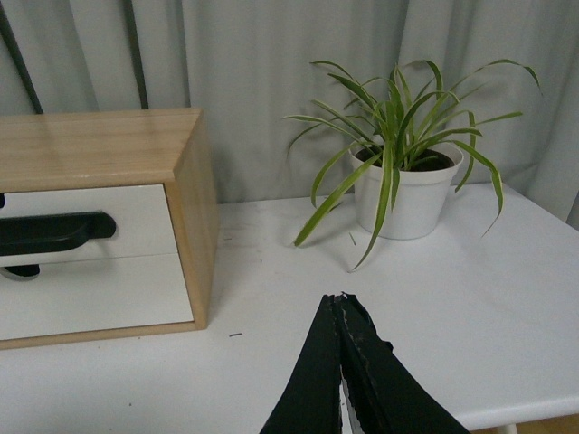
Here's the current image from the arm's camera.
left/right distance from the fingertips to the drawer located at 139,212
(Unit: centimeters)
Roughly 16.0 cm to the left.
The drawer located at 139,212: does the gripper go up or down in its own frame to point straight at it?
Move down.
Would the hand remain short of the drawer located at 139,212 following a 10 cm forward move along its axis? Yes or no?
Yes
